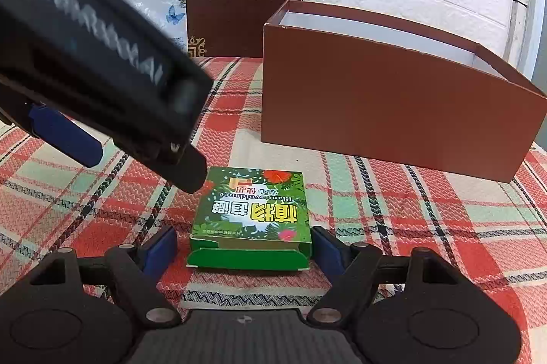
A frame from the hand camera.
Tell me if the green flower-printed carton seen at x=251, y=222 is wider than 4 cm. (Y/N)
Y
